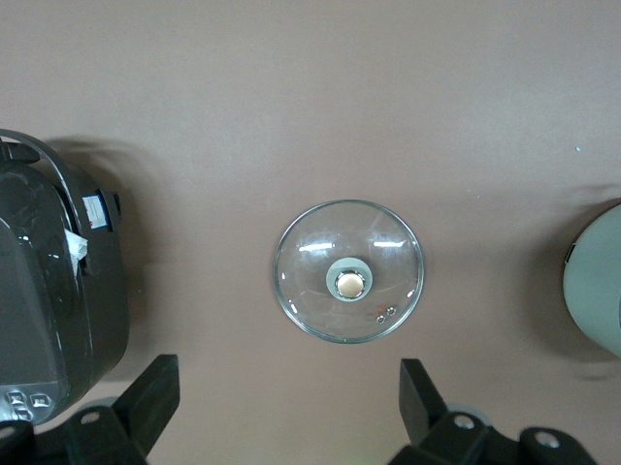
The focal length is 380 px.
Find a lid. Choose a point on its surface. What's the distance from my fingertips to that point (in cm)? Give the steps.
Where the fingertips would meet: at (289, 378), depth ≈ 16.4 cm
Lid: at (347, 262), depth ≈ 57.2 cm
Ahead = object depth − fingertip depth = 57.2 − 16.4 = 40.8 cm
Right of the fingertips ≈ 6.2 cm
Down from the fingertips ≈ -2.4 cm
Distance = √(ahead² + right² + down²) = √(40.8² + 6.2² + (-2.4)²) = 41.3 cm
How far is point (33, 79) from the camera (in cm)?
57.5
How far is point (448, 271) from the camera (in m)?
0.605
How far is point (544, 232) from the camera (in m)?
0.586
